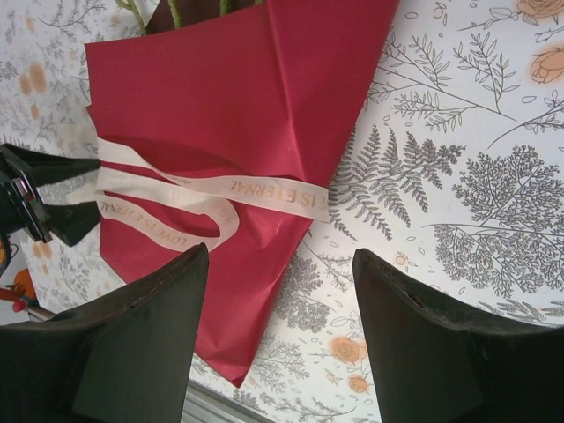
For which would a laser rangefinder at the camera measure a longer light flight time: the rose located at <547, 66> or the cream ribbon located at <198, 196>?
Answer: the cream ribbon
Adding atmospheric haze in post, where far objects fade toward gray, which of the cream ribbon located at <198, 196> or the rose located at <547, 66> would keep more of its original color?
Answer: the rose
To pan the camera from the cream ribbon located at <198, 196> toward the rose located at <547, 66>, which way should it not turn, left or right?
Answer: left
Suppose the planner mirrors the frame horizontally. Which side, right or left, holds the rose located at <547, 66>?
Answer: left
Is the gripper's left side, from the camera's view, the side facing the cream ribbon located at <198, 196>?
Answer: yes
